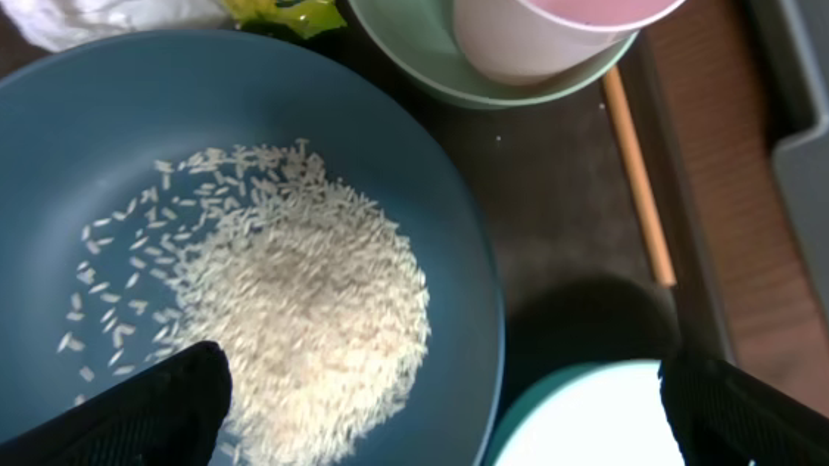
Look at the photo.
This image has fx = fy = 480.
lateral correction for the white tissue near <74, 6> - Left.
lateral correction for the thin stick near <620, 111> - Right.
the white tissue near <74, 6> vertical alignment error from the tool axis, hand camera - 6cm up.
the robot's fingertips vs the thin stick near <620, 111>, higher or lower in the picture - Lower.
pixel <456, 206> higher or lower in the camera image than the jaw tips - Higher.
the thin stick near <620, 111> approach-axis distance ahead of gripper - 15cm.
